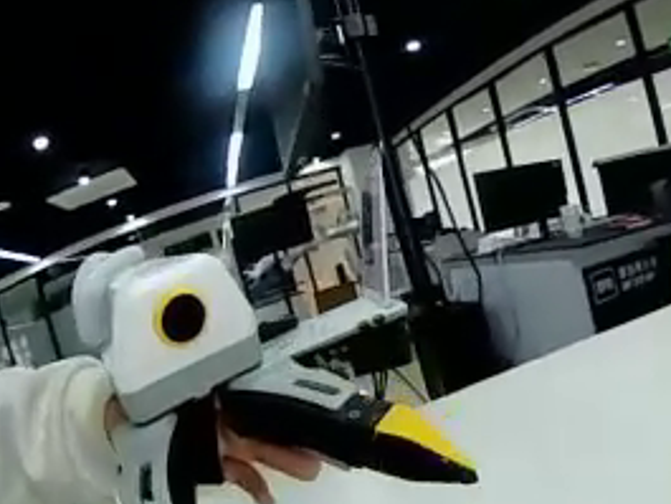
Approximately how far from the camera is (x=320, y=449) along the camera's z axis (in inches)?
9.81

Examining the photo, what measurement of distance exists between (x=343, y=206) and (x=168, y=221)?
2.09 m

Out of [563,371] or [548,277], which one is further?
[548,277]

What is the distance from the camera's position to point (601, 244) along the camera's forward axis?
2.00 metres

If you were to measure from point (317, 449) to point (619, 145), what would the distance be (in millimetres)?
4054

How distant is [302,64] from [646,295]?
1983 mm

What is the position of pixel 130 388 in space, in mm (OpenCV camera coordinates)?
(-97, 55, 229)

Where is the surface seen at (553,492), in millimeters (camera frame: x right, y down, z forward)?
(158, 179, 345)

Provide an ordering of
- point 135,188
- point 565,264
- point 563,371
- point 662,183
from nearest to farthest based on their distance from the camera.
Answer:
point 563,371
point 565,264
point 662,183
point 135,188

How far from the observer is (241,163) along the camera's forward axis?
5481 mm

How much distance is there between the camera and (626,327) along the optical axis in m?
0.70

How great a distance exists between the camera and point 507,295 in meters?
2.47

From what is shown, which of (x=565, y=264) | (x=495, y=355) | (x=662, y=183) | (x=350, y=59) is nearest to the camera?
(x=350, y=59)

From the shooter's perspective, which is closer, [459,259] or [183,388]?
[183,388]

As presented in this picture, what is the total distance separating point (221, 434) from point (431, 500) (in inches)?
8.35

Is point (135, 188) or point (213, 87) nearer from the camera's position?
point (213, 87)

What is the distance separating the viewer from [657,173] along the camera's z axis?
2878mm

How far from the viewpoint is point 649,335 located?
630 millimetres

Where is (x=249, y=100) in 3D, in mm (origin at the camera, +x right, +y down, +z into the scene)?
(-785, -1290, 4423)

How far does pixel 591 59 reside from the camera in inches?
144.86

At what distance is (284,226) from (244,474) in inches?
144.89

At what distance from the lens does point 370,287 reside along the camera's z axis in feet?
3.02

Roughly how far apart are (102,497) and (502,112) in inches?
199.48
